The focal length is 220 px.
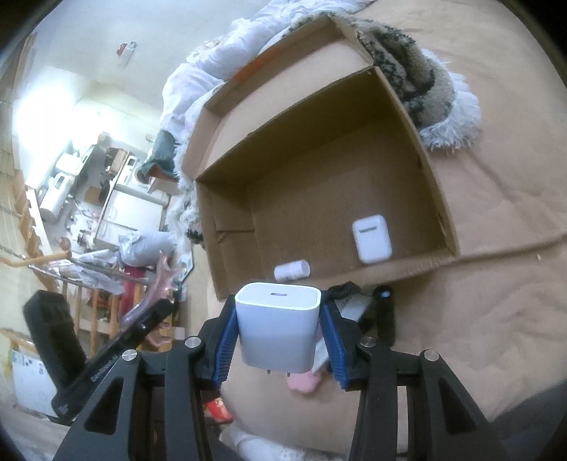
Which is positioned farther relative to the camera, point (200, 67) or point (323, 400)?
point (200, 67)

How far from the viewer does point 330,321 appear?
0.093m

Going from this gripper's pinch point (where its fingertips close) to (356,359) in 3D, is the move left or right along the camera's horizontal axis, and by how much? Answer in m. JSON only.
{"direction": "right", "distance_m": 0.027}

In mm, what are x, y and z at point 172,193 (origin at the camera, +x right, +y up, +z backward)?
(-576, 278, -1022)

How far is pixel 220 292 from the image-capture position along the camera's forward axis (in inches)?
11.33

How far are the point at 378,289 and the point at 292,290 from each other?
0.485ft

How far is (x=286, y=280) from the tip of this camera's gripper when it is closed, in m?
0.184

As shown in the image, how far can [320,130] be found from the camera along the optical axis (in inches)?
9.46

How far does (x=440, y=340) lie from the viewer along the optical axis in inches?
6.58

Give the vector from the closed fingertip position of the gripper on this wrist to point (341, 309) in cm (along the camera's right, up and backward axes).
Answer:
(6.4, -3.2, -9.6)

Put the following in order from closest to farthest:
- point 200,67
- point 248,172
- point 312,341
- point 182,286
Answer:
point 312,341 < point 248,172 < point 200,67 < point 182,286

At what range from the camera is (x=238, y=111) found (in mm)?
303

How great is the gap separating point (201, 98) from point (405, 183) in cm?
57.4

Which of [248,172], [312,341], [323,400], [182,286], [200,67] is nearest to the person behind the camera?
[312,341]

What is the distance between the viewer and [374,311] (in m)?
0.221

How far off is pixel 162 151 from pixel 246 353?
2.127 feet

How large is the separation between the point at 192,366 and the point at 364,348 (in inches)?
2.53

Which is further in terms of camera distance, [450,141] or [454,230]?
[450,141]

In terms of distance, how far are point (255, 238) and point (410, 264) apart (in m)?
0.252

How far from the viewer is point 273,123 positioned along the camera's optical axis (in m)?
0.210

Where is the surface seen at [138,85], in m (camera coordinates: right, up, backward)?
(-1.147, 1.280, -1.084)

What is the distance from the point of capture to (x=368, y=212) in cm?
25.4

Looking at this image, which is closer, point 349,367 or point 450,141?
point 349,367

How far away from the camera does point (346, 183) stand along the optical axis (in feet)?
0.883

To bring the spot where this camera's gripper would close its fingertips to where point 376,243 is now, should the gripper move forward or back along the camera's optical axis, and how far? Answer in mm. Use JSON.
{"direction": "forward", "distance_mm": 105}

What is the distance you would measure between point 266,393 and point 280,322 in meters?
0.278

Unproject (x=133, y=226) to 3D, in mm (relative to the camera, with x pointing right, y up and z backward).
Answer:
(-1819, 239, -2218)
